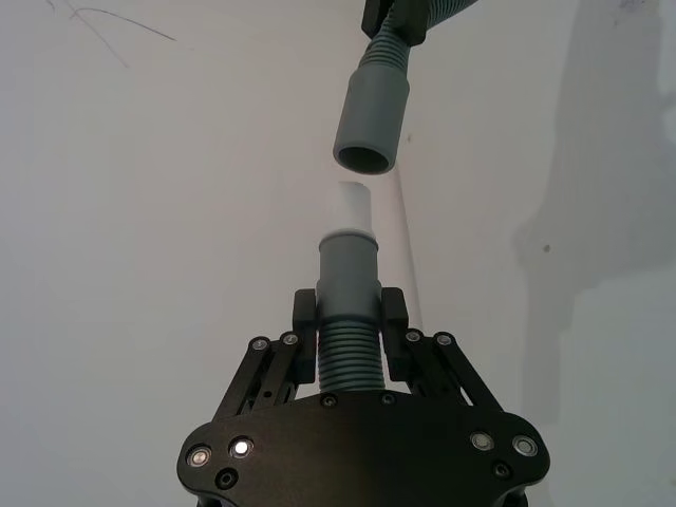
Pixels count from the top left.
viewer distance to the point at 171,284 (metres) ... 0.393
the point at 675,358 depth from viewpoint (metres) ... 0.214
est. distance the point at 172,205 to the point at 166,118 (metres) ... 0.103
the point at 166,118 depth estimate (metres) ... 0.451
